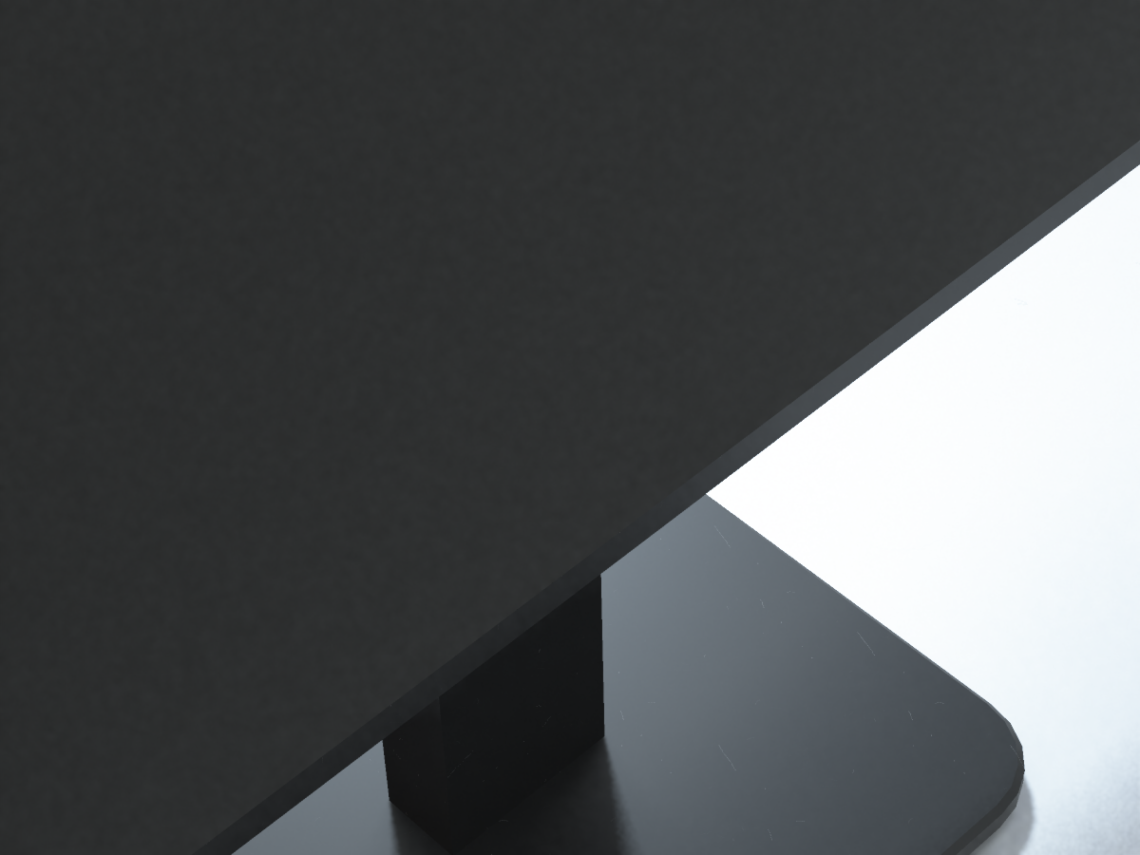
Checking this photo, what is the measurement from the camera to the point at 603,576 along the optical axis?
83.4cm

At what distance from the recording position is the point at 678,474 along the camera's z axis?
72.6 centimetres

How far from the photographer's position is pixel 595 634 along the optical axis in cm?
76.1

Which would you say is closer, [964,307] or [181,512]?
[181,512]

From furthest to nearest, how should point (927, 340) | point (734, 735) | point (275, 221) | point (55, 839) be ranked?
point (927, 340), point (734, 735), point (55, 839), point (275, 221)

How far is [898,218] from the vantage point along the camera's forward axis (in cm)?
73.7

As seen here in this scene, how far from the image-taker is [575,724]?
2.560 ft

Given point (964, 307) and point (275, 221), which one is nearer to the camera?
point (275, 221)

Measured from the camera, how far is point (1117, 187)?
952 millimetres

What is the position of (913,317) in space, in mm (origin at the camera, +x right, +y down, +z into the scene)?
(89, -29, 773)

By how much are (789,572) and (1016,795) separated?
0.309 ft

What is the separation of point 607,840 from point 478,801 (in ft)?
0.119

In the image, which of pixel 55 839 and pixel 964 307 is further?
pixel 964 307

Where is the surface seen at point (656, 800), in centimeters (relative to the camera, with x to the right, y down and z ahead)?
(2.3, 9.8, 78.1)

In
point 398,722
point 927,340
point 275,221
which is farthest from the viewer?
point 927,340

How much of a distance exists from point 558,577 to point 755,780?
0.107 m

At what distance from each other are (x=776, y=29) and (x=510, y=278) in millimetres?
83

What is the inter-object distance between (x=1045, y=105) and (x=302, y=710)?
0.831 feet

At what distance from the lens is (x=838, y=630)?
0.819m

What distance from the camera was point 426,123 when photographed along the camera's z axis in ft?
1.895

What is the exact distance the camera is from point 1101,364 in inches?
35.41

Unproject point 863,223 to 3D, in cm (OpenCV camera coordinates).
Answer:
(7.2, -5.0, 72.5)

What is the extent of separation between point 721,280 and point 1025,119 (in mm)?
113
